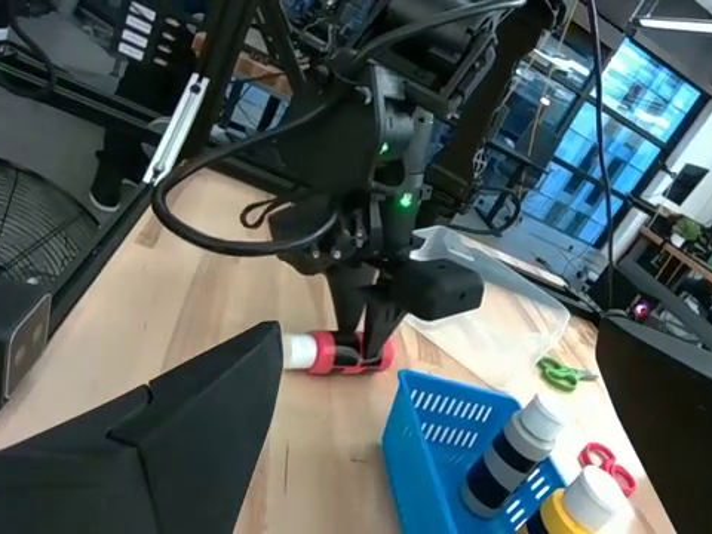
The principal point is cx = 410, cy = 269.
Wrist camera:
I need the 3D location of the bottle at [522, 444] in the camera's coordinate frame (x forward, y left, z up). What is it in mm?
(312, -75, -117)
